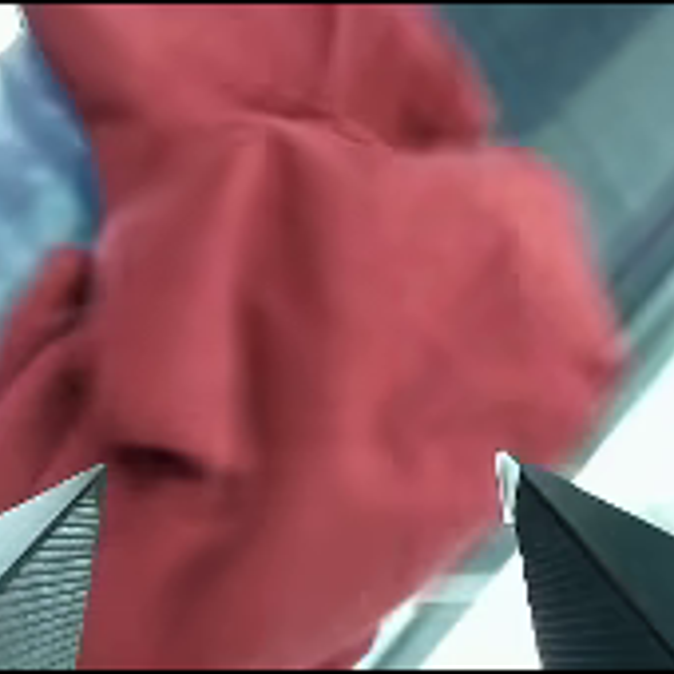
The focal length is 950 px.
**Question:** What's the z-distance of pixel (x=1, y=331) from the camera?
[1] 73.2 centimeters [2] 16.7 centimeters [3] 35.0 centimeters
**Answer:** [3] 35.0 centimeters

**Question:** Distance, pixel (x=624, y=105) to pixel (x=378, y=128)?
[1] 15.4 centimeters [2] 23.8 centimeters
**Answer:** [1] 15.4 centimeters

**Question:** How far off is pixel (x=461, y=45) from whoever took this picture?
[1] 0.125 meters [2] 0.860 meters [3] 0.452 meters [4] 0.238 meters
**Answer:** [3] 0.452 meters

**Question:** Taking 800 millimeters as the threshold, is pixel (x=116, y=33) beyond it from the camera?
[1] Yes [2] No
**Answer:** [2] No

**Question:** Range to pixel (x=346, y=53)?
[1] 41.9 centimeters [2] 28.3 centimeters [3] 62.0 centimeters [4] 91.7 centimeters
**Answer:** [1] 41.9 centimeters

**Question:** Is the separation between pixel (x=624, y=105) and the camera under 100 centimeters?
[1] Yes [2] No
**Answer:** [1] Yes

